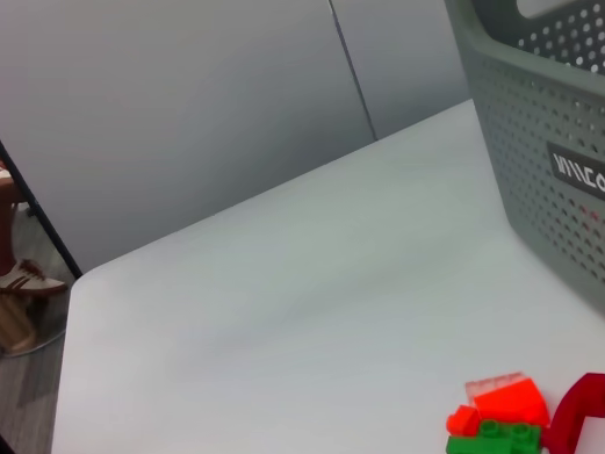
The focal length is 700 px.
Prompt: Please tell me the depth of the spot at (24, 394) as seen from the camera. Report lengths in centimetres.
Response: ~209.8 cm

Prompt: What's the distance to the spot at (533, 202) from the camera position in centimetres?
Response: ~42.6 cm

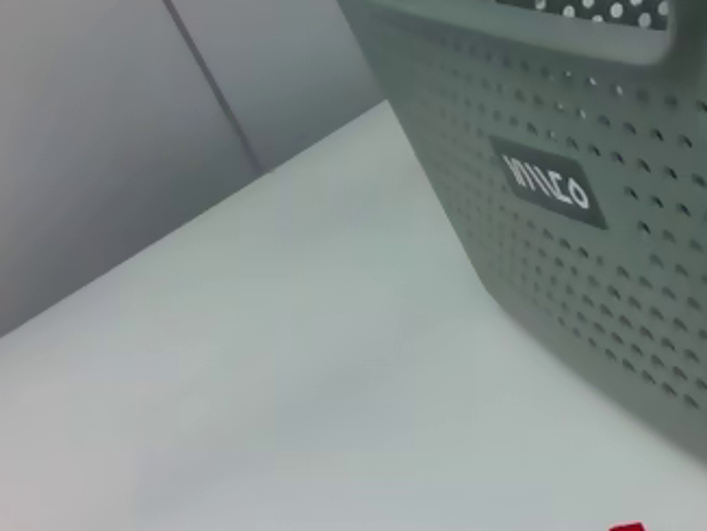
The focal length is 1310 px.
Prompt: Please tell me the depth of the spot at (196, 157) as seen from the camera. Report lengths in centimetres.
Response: ~84.3 cm

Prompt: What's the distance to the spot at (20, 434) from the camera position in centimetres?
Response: ~63.1 cm

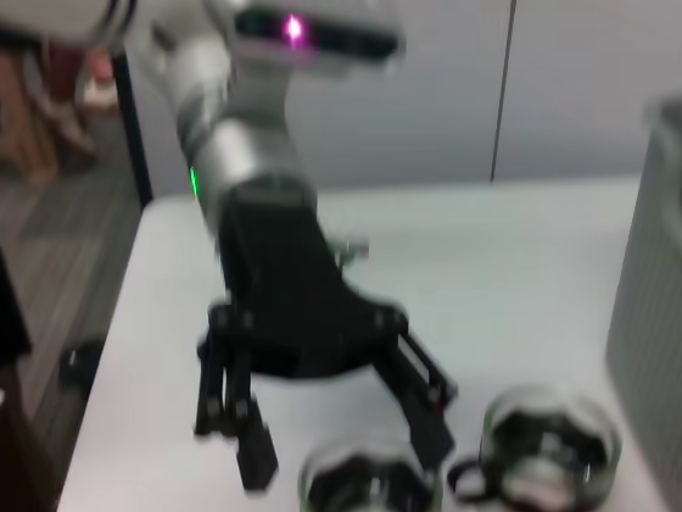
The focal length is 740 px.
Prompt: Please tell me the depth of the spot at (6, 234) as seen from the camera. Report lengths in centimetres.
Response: ~210.0 cm

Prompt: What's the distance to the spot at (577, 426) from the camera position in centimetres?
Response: ~42.8 cm

